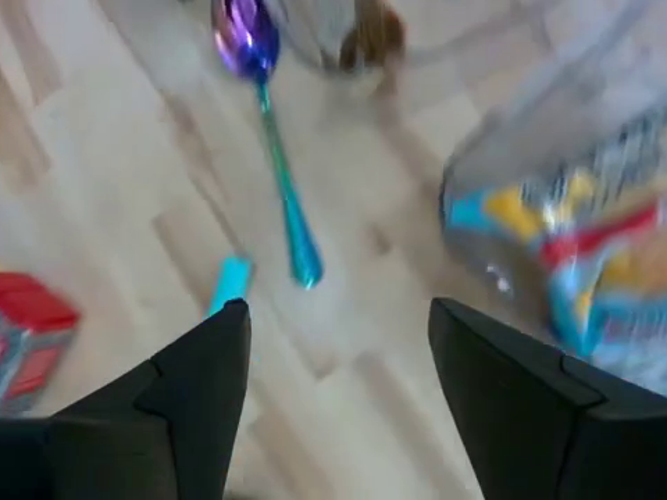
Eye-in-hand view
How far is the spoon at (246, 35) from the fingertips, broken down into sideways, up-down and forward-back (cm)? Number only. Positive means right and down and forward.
-5.0, -8.0, 21.7
